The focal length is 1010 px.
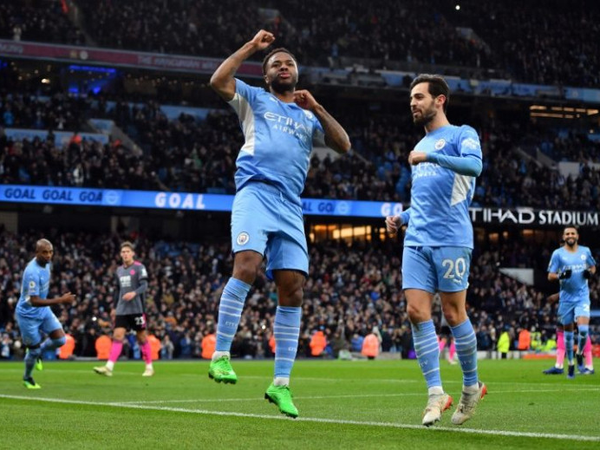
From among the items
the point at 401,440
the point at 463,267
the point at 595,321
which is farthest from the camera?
the point at 595,321

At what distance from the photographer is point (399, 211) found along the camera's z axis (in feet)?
142

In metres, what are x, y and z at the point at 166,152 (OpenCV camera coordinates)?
(-5.56, -3.02, 42.13)

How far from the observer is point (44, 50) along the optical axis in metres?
43.3

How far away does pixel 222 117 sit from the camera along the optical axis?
1811 inches

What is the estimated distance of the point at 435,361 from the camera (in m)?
7.55

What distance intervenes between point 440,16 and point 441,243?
50.7 m

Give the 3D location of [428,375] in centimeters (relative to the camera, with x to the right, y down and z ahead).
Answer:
(95, 111, 750)

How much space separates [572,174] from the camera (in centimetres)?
5063

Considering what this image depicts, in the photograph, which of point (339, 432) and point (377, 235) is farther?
point (377, 235)

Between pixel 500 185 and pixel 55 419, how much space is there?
40.8 m

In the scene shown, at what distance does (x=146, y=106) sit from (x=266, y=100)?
38.2 m

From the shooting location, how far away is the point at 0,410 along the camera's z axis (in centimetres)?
922

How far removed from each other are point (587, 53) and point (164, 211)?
27132 mm

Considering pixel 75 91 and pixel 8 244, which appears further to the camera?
pixel 75 91

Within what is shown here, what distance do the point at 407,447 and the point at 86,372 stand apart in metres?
15.2

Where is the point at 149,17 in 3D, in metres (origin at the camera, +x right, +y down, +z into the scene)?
(-7.02, -9.67, 47.36)

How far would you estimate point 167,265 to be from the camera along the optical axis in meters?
38.4

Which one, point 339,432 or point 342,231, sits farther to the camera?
point 342,231

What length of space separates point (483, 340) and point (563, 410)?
1139 inches

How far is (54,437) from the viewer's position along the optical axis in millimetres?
6679

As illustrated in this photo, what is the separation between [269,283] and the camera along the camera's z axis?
39533 mm

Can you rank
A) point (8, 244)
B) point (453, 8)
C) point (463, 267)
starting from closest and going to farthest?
point (463, 267) < point (8, 244) < point (453, 8)
